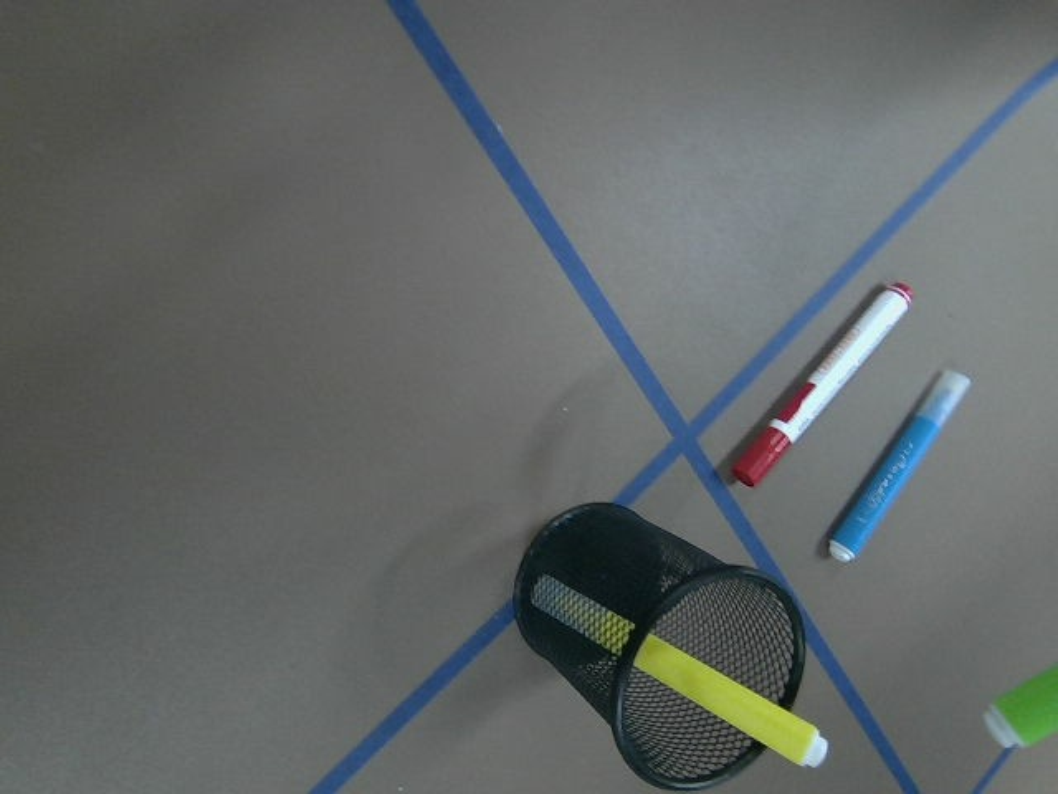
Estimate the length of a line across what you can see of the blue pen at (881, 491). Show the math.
Actual size ~ 13.7 cm
Edge pixels: (836, 559), (959, 374)
Size in pixels = sqrt((959 - 836)**2 + (559 - 374)**2) = 222 px
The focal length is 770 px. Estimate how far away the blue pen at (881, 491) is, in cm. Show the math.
Depth = focal length * actual size / size in pixels = 770 * 13.7 / 222 = 47.5 cm
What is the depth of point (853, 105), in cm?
39.6
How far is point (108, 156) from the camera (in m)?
0.26
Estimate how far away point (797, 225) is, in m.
0.39
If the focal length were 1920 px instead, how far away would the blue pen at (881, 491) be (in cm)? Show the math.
Depth = focal length * actual size / size in pixels = 1920 * 13.7 / 222 = 118.5 cm
